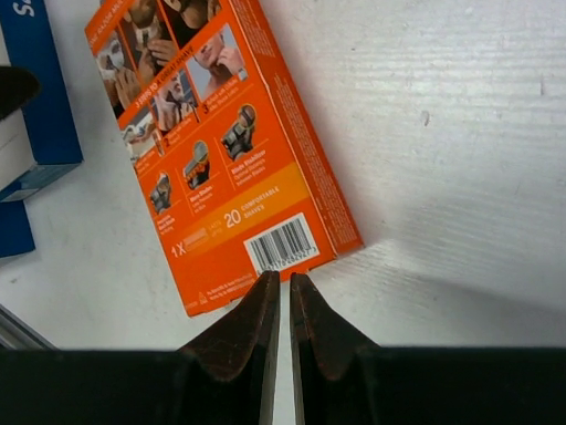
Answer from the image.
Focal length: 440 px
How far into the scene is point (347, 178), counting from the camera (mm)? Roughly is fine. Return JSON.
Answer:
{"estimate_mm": 184}
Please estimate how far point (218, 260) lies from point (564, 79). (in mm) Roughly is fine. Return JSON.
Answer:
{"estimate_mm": 150}
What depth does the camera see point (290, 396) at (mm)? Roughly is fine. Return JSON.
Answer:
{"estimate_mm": 218}
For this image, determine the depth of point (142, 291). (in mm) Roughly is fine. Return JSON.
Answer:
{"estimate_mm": 287}
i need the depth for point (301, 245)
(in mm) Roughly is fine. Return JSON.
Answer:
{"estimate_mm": 173}
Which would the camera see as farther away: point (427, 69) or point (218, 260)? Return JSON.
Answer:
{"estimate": "point (218, 260)"}
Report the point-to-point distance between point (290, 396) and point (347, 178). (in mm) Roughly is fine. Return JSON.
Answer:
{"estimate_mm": 115}
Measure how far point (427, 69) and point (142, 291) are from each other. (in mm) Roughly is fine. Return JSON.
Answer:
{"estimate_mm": 220}
